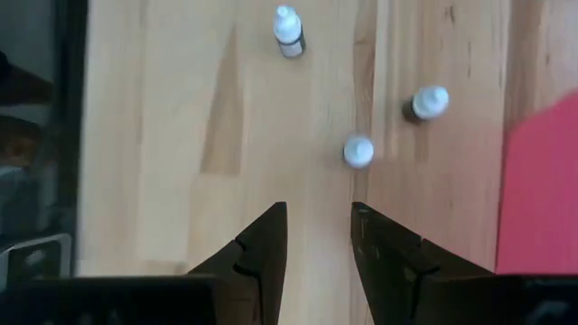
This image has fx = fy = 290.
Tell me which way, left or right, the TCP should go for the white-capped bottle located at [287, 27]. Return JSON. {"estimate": "left"}
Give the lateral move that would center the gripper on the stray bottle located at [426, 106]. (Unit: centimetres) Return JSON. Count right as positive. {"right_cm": 6.5}
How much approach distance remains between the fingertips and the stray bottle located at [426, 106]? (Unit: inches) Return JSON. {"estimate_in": 2.9}
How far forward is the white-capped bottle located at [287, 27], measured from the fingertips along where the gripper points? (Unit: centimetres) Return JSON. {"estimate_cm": 9.8}
